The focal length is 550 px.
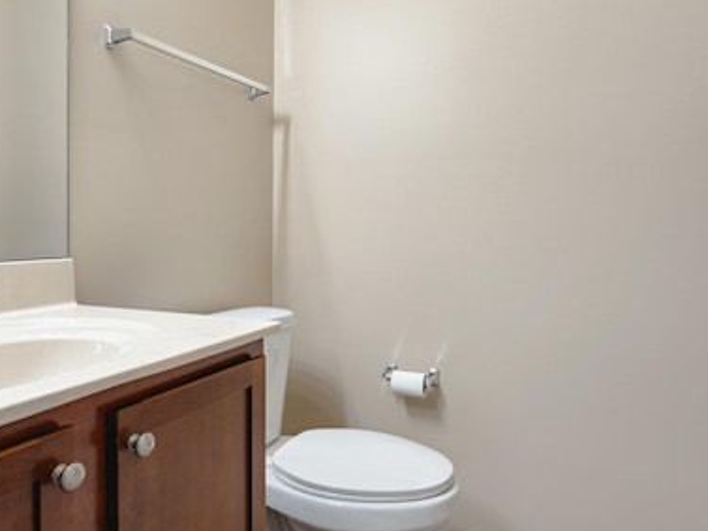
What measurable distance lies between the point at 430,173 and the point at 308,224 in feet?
1.52

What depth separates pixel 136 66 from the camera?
4.43ft

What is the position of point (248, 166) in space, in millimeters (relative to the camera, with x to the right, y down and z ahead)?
(-343, -329, 1797)

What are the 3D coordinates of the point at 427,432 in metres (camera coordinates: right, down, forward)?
(0.23, 0.52, 1.75)

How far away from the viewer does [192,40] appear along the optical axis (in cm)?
153

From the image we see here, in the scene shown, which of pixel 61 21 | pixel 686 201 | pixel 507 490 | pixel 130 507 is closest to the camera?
pixel 130 507

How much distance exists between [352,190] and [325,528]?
101 centimetres

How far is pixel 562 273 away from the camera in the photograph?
154cm

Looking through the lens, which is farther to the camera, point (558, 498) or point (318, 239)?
point (318, 239)

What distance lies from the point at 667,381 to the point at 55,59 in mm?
1657

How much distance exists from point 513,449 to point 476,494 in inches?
7.4

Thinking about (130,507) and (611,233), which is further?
(611,233)

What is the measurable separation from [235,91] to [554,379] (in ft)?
4.23

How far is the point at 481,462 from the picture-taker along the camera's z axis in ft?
5.51

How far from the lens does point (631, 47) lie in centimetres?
142

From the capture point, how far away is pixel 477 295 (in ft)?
5.42

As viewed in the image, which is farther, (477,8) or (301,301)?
(301,301)

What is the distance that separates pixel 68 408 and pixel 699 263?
143cm

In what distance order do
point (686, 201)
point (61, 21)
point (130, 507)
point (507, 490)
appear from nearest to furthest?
point (130, 507) → point (61, 21) → point (686, 201) → point (507, 490)

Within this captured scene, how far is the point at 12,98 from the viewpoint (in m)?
1.11

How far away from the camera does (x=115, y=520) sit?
68 centimetres

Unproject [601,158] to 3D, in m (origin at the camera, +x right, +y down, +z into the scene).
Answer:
(0.68, -0.29, 1.48)

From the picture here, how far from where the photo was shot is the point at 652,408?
1464 mm
